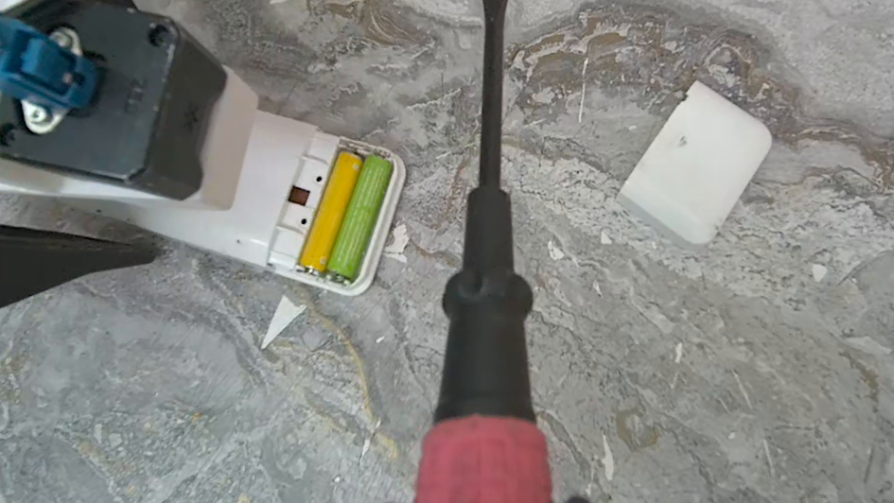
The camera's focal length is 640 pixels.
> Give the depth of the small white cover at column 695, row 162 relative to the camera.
around 232 mm
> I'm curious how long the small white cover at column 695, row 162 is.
around 54 mm
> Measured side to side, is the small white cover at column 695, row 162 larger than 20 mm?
yes
